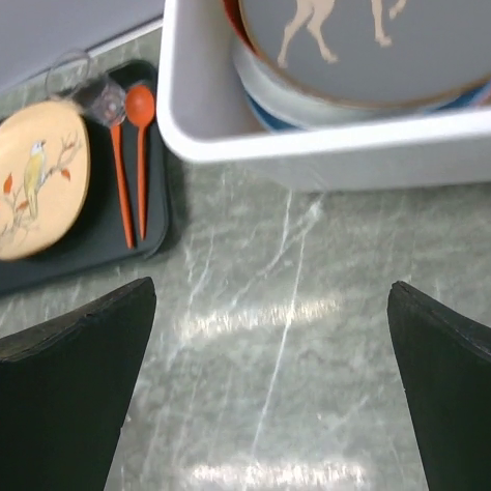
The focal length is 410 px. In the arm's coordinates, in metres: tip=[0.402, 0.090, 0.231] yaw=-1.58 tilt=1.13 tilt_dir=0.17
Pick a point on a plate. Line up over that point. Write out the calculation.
Plate: pixel (355, 50)
Going straight down, the gripper lands at: (372, 314)
Gap right in the picture ≈ 0.022 m (measured parallel to the ground, though from here the point appears left of the landing spot)
Gap up in the picture ≈ 0.150 m
Picture right, in the arm's axes = (cos(yaw), sin(yaw)) = (cos(-1.58), sin(-1.58)) = (-0.009, -1.000)
Picture up, in the arm's axes = (-sin(yaw), cos(yaw)) = (1.000, -0.009)
Move = gap right * picture right + gap up * picture up = 0.022 * (-0.009, -1.000) + 0.150 * (1.000, -0.009) = (0.150, -0.023) m
Goal = tip + move = (0.402, 0.090) + (0.150, -0.023) = (0.552, 0.067) m
Distance to move = sqrt(0.150^2 + (-0.023)^2) = 0.152 m
Lined up before moving (within 0.02 m)? 0.152 >= 0.02, so no
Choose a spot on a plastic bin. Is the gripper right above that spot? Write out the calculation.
Plastic bin: pixel (441, 141)
Going straight down, the gripper lands at: (372, 314)
Gap right in the picture ≈ 0.064 m
Gap up in the picture ≈ 0.073 m
Picture right, in the arm's axes = (cos(yaw), sin(yaw)) = (cos(-1.58), sin(-1.58)) = (-0.009, -1.000)
Picture up, in the arm's axes = (-sin(yaw), cos(yaw)) = (1.000, -0.009)
Move = gap right * picture right + gap up * picture up = 0.064 * (-0.009, -1.000) + 0.073 * (1.000, -0.009) = (0.072, -0.065) m
Goal = tip + move = (0.402, 0.090) + (0.072, -0.065) = (0.474, 0.025) m
Distance to move = sqrt(0.072^2 + (-0.065)^2) = 0.097 m
Lined up (within 0.02 m)? 0.097 >= 0.02, so no
